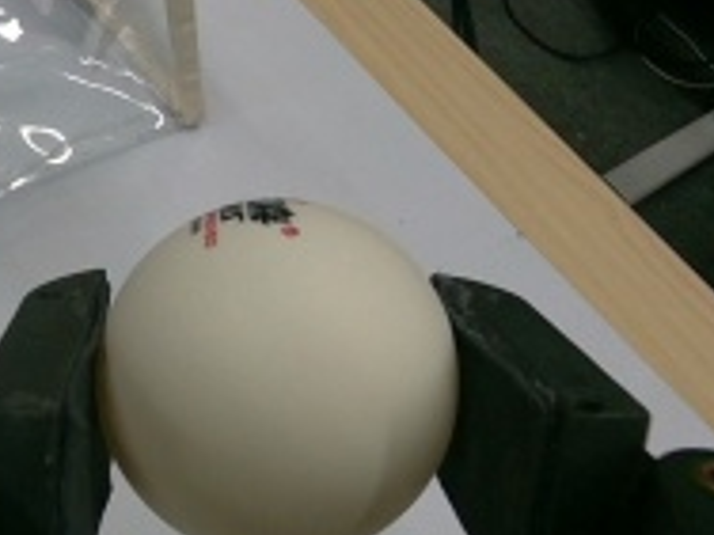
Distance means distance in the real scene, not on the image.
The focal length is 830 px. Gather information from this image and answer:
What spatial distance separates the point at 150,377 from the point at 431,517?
0.25m

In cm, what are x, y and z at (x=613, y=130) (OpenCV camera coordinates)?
(43.4, -23.8, 155.7)

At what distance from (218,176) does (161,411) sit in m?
0.28

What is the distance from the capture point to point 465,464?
9.0 centimetres

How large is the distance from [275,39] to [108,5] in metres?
0.08

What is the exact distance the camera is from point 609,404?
2.99 inches

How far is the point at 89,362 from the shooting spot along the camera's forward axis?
0.08 metres

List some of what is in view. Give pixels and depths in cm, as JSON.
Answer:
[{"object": "cream ball", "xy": [271, 381], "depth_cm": 7.8}]

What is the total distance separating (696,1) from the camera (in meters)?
1.81

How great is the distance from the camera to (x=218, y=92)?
0.38 meters

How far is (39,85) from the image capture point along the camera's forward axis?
0.34 metres

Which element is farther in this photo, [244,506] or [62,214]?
[62,214]

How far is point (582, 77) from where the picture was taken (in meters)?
1.61

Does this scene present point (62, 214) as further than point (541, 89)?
No

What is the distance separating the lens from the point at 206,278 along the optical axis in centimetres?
8.3

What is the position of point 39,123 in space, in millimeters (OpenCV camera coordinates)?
(-134, -61, 332)

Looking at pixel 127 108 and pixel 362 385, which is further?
pixel 127 108

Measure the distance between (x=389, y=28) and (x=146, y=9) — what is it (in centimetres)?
15.0
